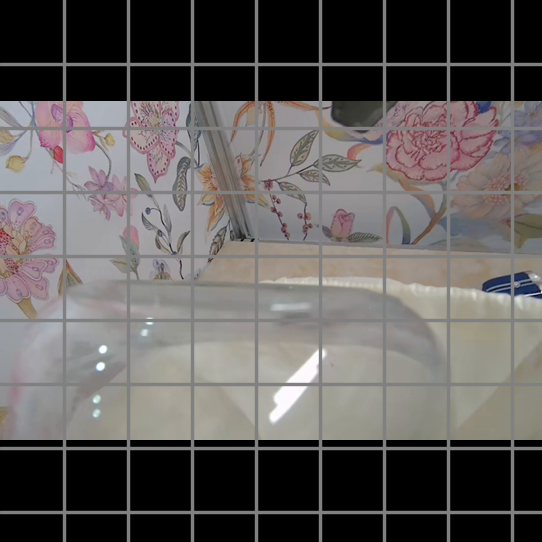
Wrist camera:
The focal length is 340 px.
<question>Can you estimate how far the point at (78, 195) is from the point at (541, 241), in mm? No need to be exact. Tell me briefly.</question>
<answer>I get 764 mm.</answer>
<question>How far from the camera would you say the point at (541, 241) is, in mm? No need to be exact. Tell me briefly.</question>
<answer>649 mm.</answer>
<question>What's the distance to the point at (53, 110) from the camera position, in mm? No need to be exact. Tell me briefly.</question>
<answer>Maybe 446 mm.</answer>
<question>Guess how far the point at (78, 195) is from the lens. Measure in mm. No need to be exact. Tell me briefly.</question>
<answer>About 484 mm from the camera.</answer>
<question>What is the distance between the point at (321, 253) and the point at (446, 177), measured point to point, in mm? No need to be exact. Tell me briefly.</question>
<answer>~242 mm</answer>
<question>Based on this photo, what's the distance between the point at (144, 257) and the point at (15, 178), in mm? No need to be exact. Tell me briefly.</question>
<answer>~239 mm</answer>
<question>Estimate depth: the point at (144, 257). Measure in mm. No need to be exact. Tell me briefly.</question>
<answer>Close to 605 mm.</answer>
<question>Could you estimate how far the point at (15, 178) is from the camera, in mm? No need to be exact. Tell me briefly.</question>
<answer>Somewhere near 404 mm.</answer>
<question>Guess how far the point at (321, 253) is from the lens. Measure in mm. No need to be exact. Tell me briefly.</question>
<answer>It's about 712 mm away.</answer>
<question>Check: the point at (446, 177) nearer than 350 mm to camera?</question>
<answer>No</answer>
